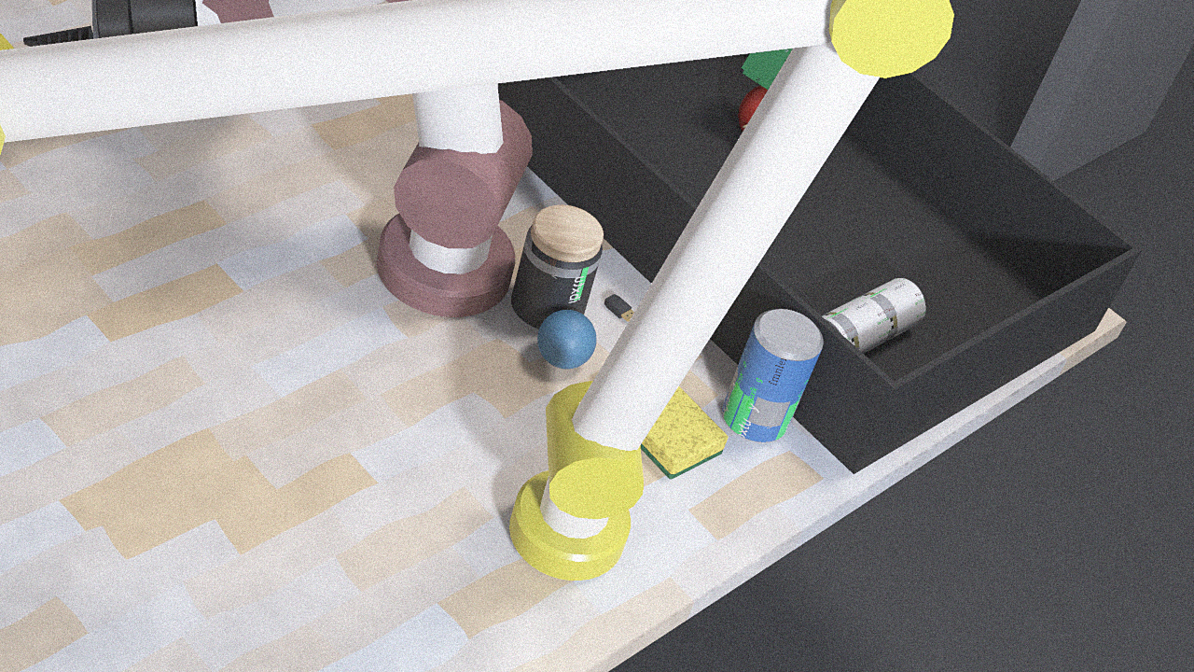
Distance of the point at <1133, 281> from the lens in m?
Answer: ~3.03 metres.
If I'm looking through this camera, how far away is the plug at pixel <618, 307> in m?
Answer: ~1.74 metres.
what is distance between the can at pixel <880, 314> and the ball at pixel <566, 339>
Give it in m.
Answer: ~0.33 metres.
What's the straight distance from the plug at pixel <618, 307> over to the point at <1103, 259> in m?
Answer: ~0.53 metres.
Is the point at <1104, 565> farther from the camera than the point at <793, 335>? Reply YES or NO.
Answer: YES.
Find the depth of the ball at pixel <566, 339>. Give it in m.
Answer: ~1.64 metres.
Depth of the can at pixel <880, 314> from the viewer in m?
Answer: ~1.75 metres.
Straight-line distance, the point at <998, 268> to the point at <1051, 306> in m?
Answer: ~0.20 metres.
